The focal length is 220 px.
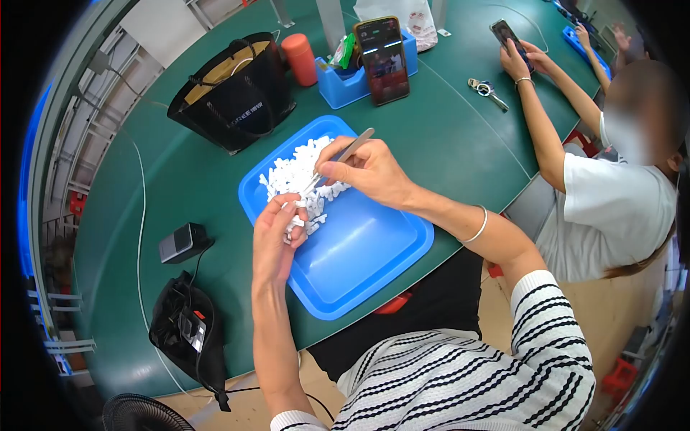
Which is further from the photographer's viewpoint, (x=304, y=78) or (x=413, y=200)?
(x=304, y=78)

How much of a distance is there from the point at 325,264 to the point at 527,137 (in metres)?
0.47

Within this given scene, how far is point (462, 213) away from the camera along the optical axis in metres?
0.27

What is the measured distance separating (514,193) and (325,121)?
36.5cm

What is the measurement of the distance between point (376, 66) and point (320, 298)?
389 mm

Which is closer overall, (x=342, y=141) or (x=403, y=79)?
(x=342, y=141)

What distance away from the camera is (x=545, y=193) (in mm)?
432

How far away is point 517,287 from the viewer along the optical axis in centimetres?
23.6

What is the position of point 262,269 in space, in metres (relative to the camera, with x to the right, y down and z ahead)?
(-0.124, 0.074, 0.261)

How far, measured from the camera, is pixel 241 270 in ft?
1.24

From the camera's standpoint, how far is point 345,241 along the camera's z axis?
34.2cm

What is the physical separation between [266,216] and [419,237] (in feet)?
0.74

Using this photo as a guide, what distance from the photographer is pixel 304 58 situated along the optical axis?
32.3cm

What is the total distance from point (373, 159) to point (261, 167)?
8.45 inches

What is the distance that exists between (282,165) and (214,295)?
0.891 feet

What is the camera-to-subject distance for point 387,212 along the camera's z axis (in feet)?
1.14

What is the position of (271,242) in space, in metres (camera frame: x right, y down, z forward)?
(-0.111, 0.038, 0.267)

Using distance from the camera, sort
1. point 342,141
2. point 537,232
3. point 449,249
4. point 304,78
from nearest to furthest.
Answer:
point 342,141 → point 449,249 → point 304,78 → point 537,232

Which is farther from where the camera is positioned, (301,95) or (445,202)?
(301,95)

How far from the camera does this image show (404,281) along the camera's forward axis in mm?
323

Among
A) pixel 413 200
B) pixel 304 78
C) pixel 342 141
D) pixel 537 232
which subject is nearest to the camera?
pixel 342 141

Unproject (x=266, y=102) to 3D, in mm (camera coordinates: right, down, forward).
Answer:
(-157, -190, 323)

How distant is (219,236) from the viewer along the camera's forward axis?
0.38m
